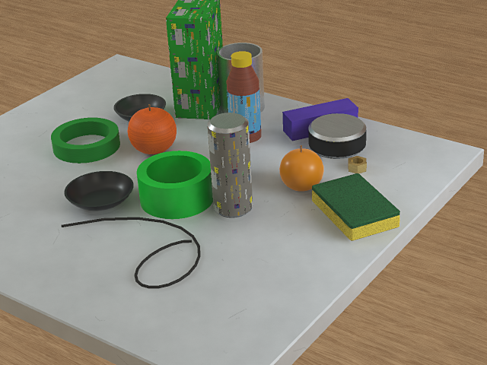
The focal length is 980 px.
camera range to the can at pixel column 337, row 135	1.41 m
viewer distance to the box at pixel column 195, row 57	1.50 m
depth at the sponge at pixel column 355, row 206	1.27 m
depth margin pixel column 437, row 62 over pixel column 310, row 113	1.88 m
the bowl at pixel column 99, row 190 to pixel column 310, row 113 straight line	0.34 m
Euclidean the can at pixel column 337, row 135–the sponge at pixel column 355, row 206	0.18 m
the bowl at pixel column 99, row 190 range from camera	1.38 m
